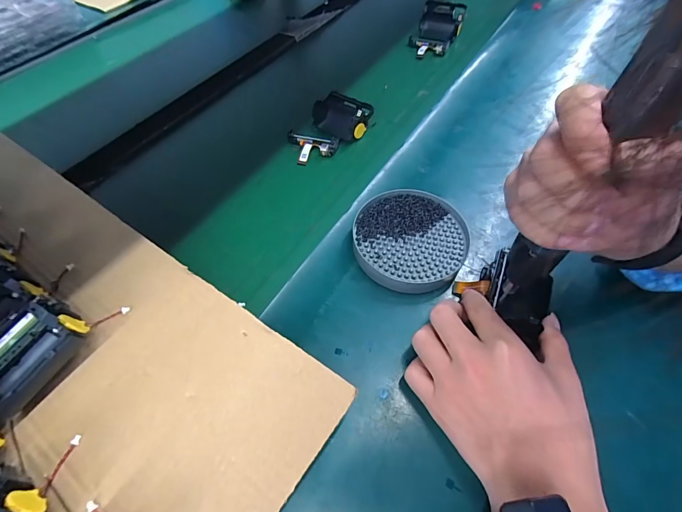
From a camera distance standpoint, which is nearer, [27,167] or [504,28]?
[27,167]

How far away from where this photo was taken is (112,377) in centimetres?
25.5

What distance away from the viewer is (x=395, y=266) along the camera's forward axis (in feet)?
1.15

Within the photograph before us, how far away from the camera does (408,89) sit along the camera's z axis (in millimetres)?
549

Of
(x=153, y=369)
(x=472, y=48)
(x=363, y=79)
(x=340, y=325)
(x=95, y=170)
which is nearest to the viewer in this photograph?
(x=153, y=369)

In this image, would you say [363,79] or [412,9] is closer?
[363,79]

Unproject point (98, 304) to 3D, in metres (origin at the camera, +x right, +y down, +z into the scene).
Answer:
(-0.192, 0.038, 0.289)

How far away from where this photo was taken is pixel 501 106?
1.688 feet

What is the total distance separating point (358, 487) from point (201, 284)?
0.19m

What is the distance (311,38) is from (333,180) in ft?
1.25

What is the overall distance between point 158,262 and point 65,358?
94 millimetres

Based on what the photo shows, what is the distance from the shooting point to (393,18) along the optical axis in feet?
2.76

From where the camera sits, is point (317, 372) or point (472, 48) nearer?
point (317, 372)

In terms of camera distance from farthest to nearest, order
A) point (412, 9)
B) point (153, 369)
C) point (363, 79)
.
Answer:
point (412, 9) > point (363, 79) > point (153, 369)

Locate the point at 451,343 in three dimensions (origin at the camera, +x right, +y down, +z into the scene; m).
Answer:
(0.081, 0.065, 0.269)

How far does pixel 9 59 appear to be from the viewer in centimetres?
61.1

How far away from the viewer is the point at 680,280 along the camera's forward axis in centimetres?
30.3

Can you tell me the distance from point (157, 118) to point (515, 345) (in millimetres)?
517

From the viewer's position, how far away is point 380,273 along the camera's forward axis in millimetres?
347

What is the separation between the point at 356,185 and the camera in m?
0.44

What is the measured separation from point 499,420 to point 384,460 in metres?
0.09

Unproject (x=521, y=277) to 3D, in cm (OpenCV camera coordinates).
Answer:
(13.8, 1.7, 27.9)

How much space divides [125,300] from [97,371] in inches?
2.23
